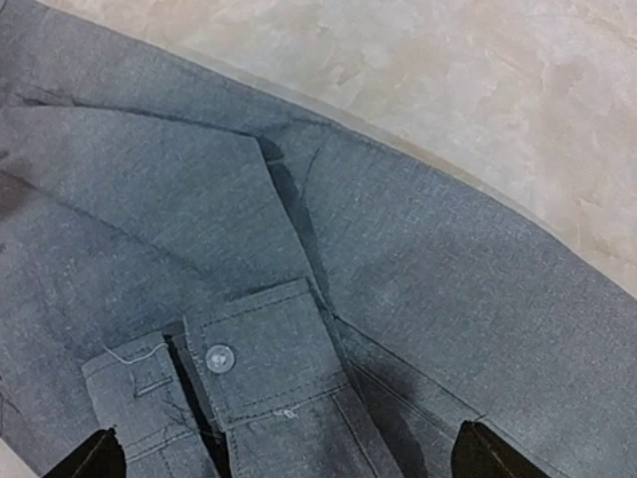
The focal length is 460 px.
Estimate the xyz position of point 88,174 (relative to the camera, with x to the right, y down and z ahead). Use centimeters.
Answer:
(-11.9, -3.3, 21.5)

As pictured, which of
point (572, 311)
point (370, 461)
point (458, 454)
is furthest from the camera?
point (572, 311)

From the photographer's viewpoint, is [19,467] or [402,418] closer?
[402,418]

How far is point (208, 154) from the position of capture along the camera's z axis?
20.2cm

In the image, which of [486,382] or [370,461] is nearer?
[370,461]

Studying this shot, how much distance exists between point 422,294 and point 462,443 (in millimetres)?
104

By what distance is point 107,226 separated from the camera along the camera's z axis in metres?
0.21

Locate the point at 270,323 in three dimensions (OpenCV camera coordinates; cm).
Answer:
(-2.0, 3.5, 18.5)

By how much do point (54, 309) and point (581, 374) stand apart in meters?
0.25

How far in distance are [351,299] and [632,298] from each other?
0.453 feet

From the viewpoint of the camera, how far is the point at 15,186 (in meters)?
0.22

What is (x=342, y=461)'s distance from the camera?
0.17m

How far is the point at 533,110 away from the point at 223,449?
0.710ft

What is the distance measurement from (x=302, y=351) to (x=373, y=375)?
34mm

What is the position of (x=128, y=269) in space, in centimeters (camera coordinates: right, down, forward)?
(-8.9, 1.5, 20.2)

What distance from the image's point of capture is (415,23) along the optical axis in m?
0.23

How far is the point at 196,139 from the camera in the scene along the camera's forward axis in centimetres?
20.5

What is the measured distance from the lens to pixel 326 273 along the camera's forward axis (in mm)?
200

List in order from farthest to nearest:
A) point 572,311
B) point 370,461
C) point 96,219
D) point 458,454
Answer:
1. point 96,219
2. point 572,311
3. point 370,461
4. point 458,454

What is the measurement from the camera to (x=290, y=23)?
0.794ft

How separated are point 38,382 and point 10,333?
3.0 centimetres

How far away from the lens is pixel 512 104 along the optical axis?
215mm
